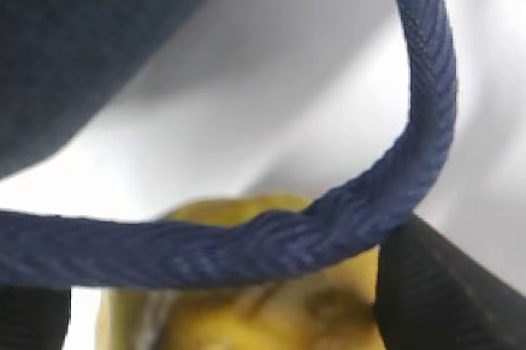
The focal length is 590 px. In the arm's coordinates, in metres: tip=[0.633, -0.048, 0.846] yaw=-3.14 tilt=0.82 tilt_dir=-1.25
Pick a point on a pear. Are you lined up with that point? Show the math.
Pear: at (243, 345)
Spot straight below the gripper: (286, 280)
Offset right in the image ≈ 0.007 m (as if seen from straight overhead; perspective puts the point's pixel left of the landing spot)
Offset up in the image ≈ -0.018 m
Image right, in the arm's axes = (cos(yaw), sin(yaw)) = (cos(-3.14), sin(-3.14)) = (-1.000, -0.002)
Image up, in the arm's axes = (-sin(yaw), cos(yaw)) = (0.002, -1.000)
Move = offset right × image right + offset up × image up = 0.007 × (-1.000, -0.002) + (-0.018) × (0.002, -1.000) = (-0.007, 0.018) m
Goal = tip + move = (0.633, -0.048) + (-0.007, 0.018) = (0.626, -0.030) m
Distance to move = √((-0.007)² + 0.018²) = 0.019 m
Lined up (within 0.02 m)? 0.019 < 0.02, so yes
